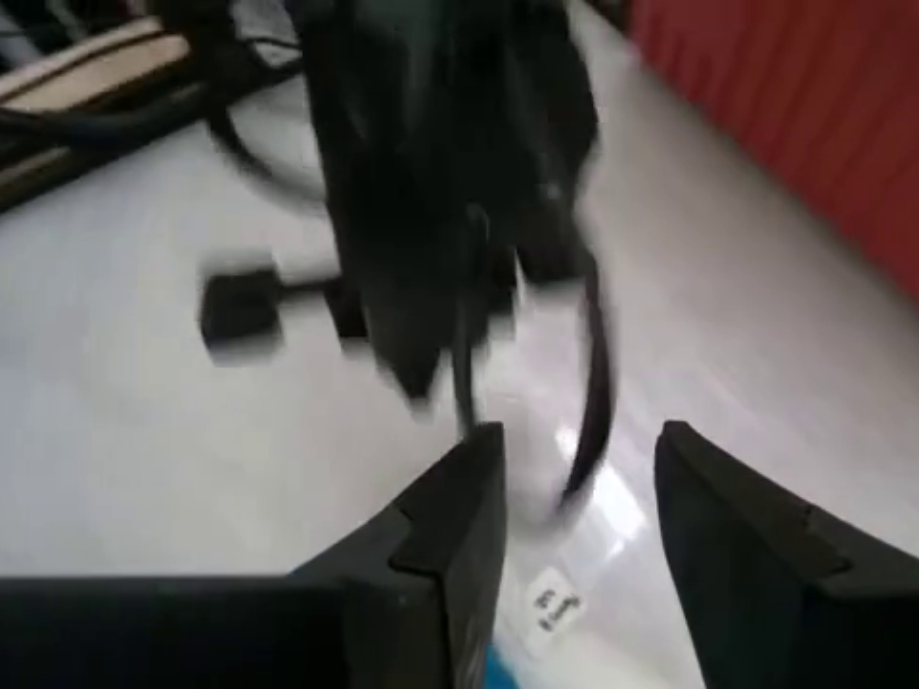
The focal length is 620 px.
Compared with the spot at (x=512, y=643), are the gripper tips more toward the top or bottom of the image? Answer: The gripper tips are closer to the top edge than the spot at (x=512, y=643).
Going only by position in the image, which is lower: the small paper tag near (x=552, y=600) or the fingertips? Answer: In the image, the small paper tag near (x=552, y=600) appears lower than the fingertips.
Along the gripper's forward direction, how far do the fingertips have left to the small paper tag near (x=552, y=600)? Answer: About 0.244 m, forward only.
